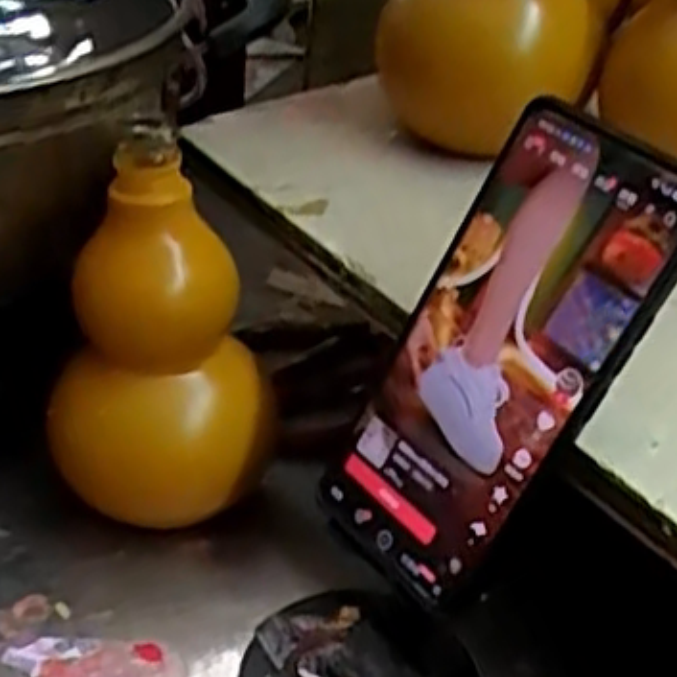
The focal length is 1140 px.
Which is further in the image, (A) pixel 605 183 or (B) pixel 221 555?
(B) pixel 221 555

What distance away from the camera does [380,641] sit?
0.445 meters

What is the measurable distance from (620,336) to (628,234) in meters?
0.031

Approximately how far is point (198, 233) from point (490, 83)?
0.165 m

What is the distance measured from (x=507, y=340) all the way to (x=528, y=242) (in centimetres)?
3.3

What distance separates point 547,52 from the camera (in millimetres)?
521

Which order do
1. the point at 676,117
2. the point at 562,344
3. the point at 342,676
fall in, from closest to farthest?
the point at 562,344
the point at 342,676
the point at 676,117

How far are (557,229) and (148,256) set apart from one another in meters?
0.165

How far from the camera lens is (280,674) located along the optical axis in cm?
43.6

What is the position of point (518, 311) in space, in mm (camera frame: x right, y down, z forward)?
(59, -9, 375)

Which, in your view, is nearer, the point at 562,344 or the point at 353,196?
the point at 562,344

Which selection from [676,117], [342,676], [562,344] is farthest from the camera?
[676,117]

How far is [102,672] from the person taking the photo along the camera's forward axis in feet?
1.425

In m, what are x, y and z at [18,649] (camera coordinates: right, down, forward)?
(-0.127, 0.123, 0.441)

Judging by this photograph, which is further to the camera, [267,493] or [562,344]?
[267,493]

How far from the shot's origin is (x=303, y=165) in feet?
1.688

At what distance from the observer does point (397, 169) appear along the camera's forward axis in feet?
1.741

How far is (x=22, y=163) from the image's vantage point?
45.2 centimetres

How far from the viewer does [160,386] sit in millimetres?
474

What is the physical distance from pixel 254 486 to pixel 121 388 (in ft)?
0.251

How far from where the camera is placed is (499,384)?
0.375 m

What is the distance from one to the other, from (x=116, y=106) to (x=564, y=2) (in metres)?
0.200

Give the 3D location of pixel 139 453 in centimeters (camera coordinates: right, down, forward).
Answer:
(-8.8, 5.1, 49.7)
